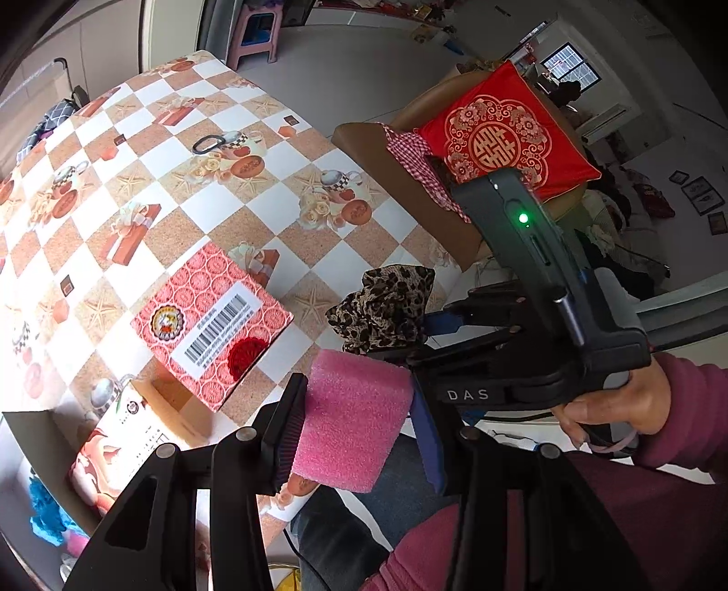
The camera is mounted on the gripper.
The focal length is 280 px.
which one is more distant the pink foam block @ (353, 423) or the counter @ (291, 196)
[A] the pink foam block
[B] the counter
[B] the counter
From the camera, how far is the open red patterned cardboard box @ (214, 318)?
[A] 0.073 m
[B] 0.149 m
[B] 0.149 m
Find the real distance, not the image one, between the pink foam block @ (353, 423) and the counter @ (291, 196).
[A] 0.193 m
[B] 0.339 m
[B] 0.339 m
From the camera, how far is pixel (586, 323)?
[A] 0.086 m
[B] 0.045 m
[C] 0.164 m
[A] 0.086 m
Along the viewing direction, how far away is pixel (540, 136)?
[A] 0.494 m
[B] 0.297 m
[A] 0.494 m
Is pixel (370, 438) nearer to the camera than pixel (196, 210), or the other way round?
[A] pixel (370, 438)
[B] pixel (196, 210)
[A] pixel (370, 438)
